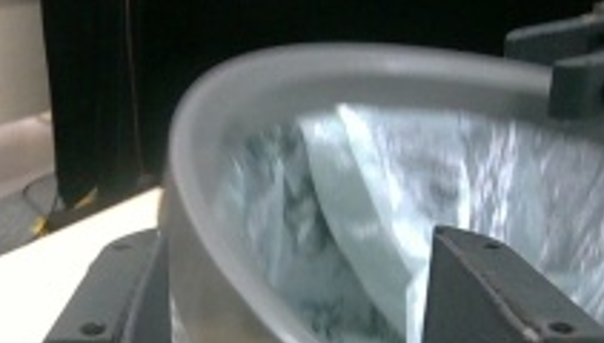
How far from the camera would you say pixel <101, 110> is (m)?
approx. 1.655 m
Pixel <198, 7> or pixel <344, 112>, which one's closer?
pixel <344, 112>
Range to pixel <250, 172> (m)?
approx. 0.215 m
Which is nearer in depth, pixel <470, 21> or pixel <256, 181>?
pixel <256, 181>
How far away does pixel <385, 175> sit from the point where this was shot (m)?
approx. 0.254 m
how far between pixel <198, 7> and pixel <101, 110>
Use m.
approx. 0.376 m
